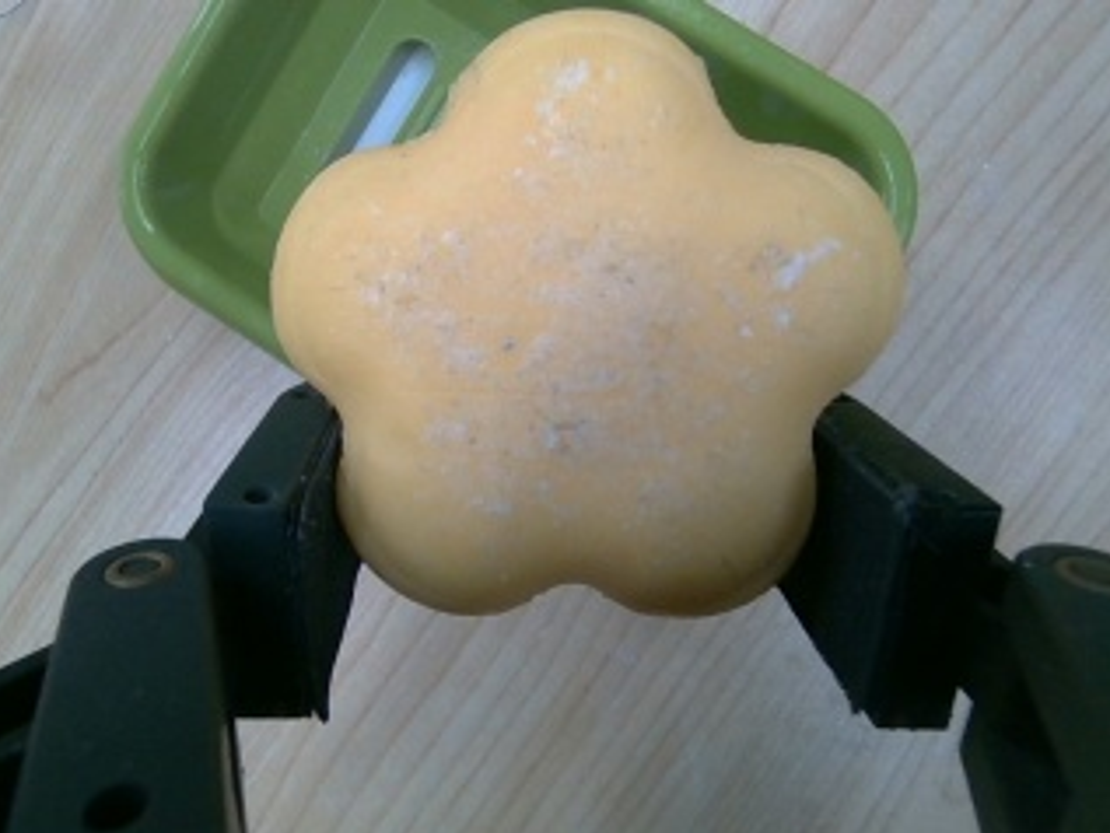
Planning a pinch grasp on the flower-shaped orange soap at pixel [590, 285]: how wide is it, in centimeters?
Around 5.3 centimeters across.

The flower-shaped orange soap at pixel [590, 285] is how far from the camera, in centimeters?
I'd estimate 6.0 centimeters.

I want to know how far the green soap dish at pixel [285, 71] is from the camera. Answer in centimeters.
About 15.2 centimeters from the camera.

